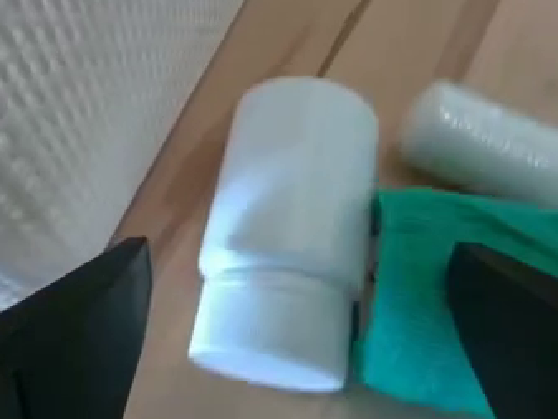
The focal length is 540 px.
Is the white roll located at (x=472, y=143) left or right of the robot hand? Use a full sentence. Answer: The lateral correction needed for the white roll located at (x=472, y=143) is to the right.
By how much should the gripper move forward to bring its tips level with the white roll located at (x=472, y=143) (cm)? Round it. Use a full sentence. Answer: The approach-axis offset between the TCP and the white roll located at (x=472, y=143) is 5 cm.
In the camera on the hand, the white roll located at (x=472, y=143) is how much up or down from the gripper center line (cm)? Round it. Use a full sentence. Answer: In the wrist view, the vertical jog that puts the tool tip in line with the white roll located at (x=472, y=143) is 1 cm up.
